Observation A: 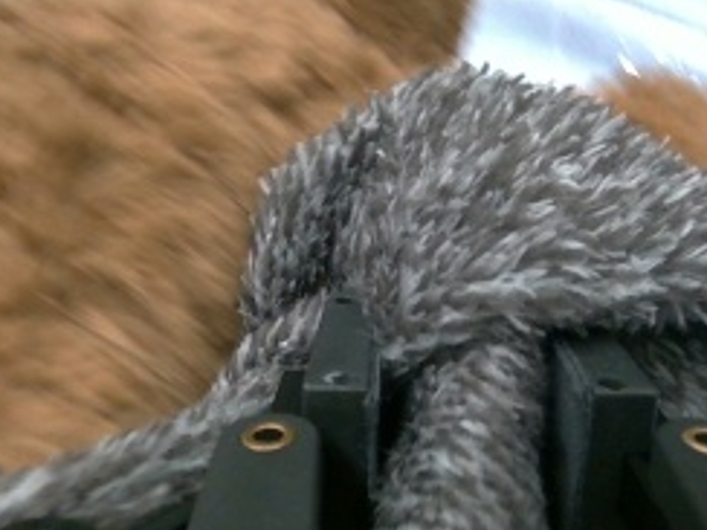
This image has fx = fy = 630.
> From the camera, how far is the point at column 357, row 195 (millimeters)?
108 mm.
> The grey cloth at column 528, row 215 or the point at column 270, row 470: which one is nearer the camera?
The point at column 270, row 470.
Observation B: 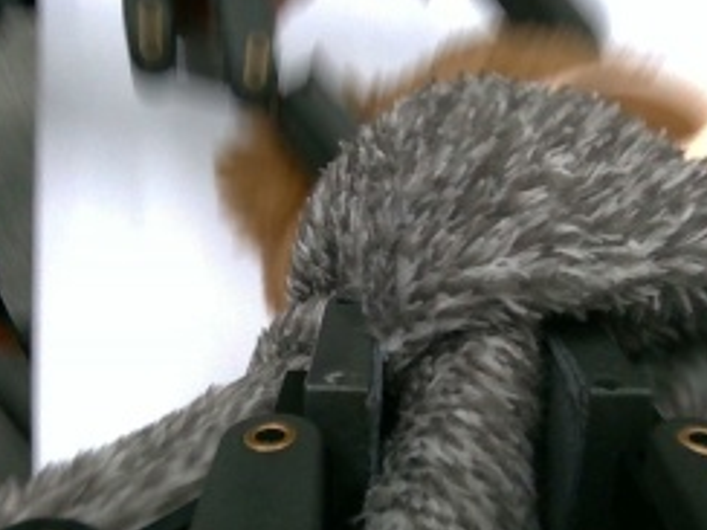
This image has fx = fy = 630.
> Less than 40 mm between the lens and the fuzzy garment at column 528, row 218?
Nope.
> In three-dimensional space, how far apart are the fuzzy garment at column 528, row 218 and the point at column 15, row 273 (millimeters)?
1183 mm.
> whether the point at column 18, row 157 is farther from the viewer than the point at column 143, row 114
Yep.
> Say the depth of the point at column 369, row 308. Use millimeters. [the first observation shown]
92 mm.
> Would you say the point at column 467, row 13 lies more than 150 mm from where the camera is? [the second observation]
Yep.
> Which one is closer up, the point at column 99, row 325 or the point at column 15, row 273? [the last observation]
The point at column 99, row 325.
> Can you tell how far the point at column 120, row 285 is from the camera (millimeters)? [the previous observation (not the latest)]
140 mm.
